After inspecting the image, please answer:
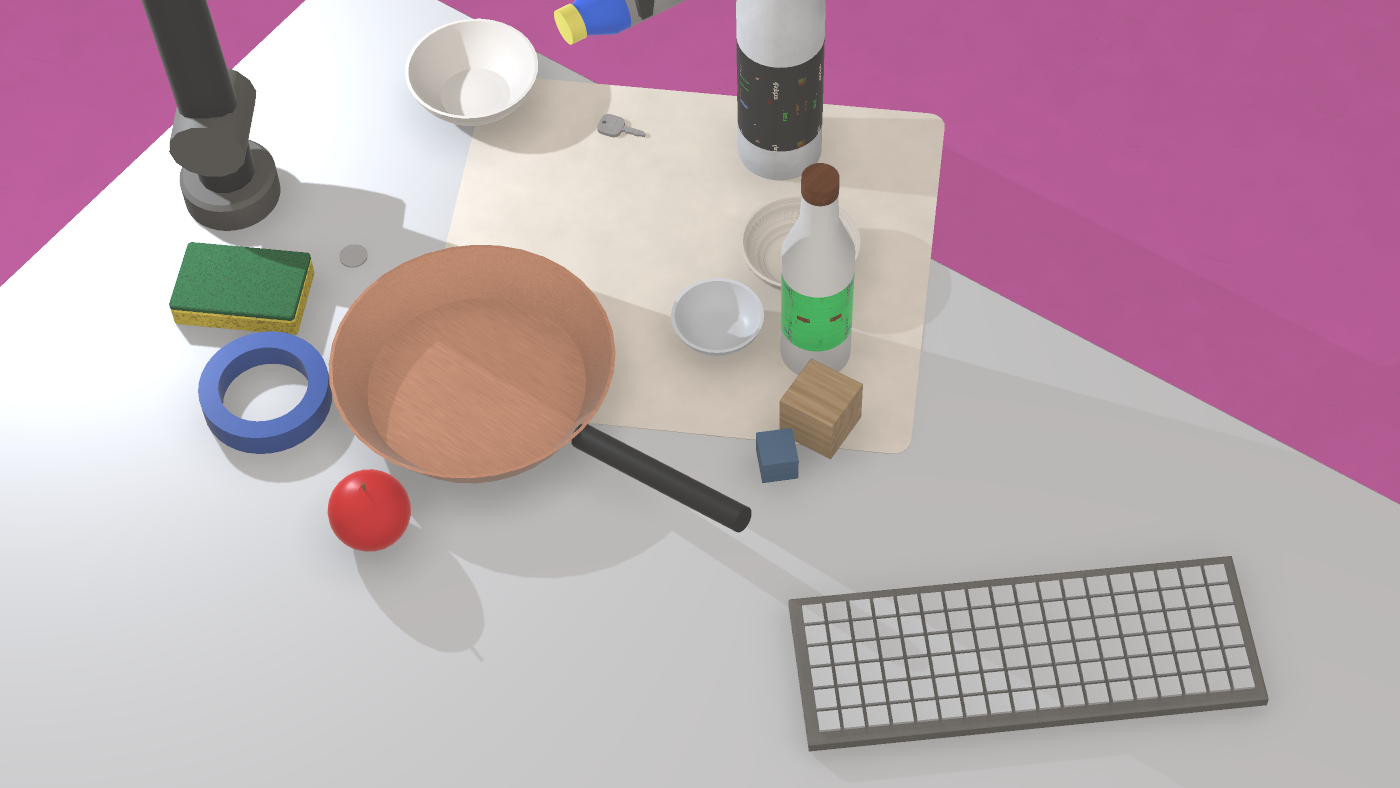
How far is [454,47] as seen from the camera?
7.693 ft

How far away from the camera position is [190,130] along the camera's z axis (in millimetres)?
2149

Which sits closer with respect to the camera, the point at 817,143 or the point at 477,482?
the point at 477,482

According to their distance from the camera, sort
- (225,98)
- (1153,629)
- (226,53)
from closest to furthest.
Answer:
(1153,629) < (225,98) < (226,53)

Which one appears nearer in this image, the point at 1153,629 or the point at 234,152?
the point at 1153,629

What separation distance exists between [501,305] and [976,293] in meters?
0.413

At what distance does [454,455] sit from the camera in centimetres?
210.6

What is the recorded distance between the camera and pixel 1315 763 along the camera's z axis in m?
1.934

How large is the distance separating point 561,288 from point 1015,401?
399 mm

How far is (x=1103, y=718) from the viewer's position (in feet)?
6.401

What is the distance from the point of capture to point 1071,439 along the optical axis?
6.916ft

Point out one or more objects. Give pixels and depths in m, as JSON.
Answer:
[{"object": "block", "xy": [821, 408], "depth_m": 2.069}]

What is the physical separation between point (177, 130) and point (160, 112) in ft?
3.904

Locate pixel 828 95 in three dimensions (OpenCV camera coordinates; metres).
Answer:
(0.168, -0.390, 3.299)

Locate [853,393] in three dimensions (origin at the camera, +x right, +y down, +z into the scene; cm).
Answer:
(12.6, 0.0, 207.7)

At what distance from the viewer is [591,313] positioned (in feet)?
7.047

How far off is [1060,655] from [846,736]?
0.597 ft

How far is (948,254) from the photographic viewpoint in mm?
3145
